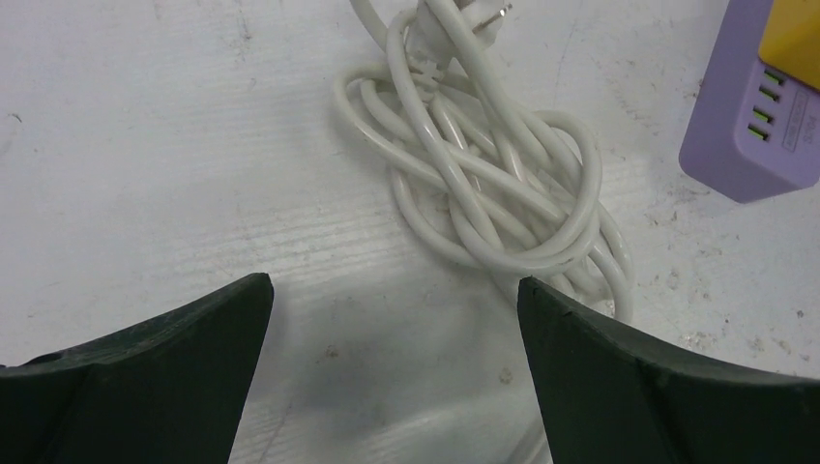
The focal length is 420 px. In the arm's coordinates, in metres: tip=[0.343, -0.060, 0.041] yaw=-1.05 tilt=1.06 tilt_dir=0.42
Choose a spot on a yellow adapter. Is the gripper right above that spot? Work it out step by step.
Yellow adapter: pixel (794, 33)
Going straight down, the gripper lands at: (382, 288)
Gap right in the picture ≈ 0.173 m
Gap up in the picture ≈ 0.112 m
Picture right, in the arm's axes = (cos(yaw), sin(yaw)) = (cos(-1.05), sin(-1.05)) = (0.498, -0.867)
Picture up, in the arm's axes = (-sin(yaw), cos(yaw)) = (0.867, 0.498)
Move = gap right · picture right + gap up · picture up = 0.173 · (0.498, -0.867) + 0.112 · (0.867, 0.498) = (0.183, -0.094) m
Target = tip + move = (0.343, -0.060) + (0.183, -0.094) = (0.526, -0.154) m
Length of the move = √(0.183² + (-0.094)²) = 0.206 m
Lined up (within 0.02 m)? 0.206 ≥ 0.02, so no
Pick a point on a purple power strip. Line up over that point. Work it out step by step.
Purple power strip: pixel (745, 145)
Going straight down, the gripper lands at: (382, 288)
Gap right in the picture ≈ 0.161 m
Gap up in the picture ≈ 0.066 m
Picture right, in the arm's axes = (cos(yaw), sin(yaw)) = (cos(-1.05), sin(-1.05)) = (0.498, -0.867)
Picture up, in the arm's axes = (-sin(yaw), cos(yaw)) = (0.867, 0.498)
Move = gap right · picture right + gap up · picture up = 0.161 · (0.498, -0.867) + 0.066 · (0.867, 0.498) = (0.137, -0.107) m
Target = tip + move = (0.343, -0.060) + (0.137, -0.107) = (0.480, -0.167) m
Length of the move = √(0.137² + (-0.107)²) = 0.174 m
Lined up before the move (within 0.02 m)? 0.174 ≥ 0.02, so no
